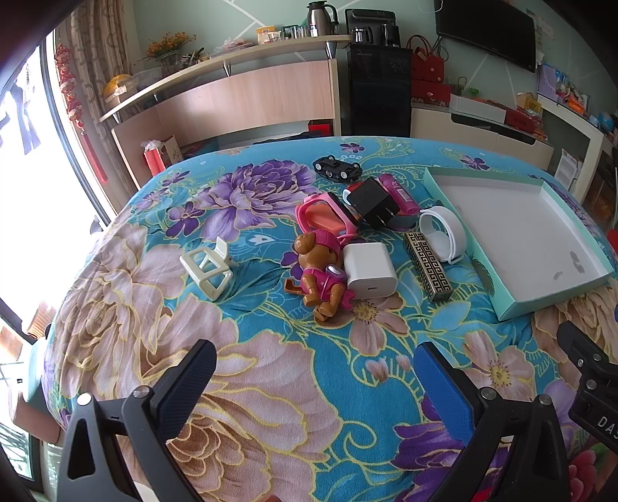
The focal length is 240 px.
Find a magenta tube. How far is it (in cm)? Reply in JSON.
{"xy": [398, 193], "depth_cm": 25.4}
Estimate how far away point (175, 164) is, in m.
0.480
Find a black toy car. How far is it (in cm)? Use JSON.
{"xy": [337, 169], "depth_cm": 31.1}
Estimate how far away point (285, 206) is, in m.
0.297
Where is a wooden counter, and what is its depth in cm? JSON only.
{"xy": [247, 93], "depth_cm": 109.9}
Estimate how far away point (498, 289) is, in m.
0.161
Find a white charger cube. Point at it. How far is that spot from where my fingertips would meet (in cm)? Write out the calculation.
Where the fingertips would meet: at (312, 334), depth ≈ 13.1 cm
White charger cube: at (370, 270), depth ≈ 18.6 cm
Forward = object depth - fingertip depth = 18.6 - 13.1 = 5.5 cm
Right of the fingertips ≈ 4.6 cm
Down from the fingertips ≈ -3.6 cm
Total distance = sqrt(forward^2 + right^2 + down^2) = sqrt(5.5^2 + 4.6^2 + (-3.6)^2) = 8.0 cm
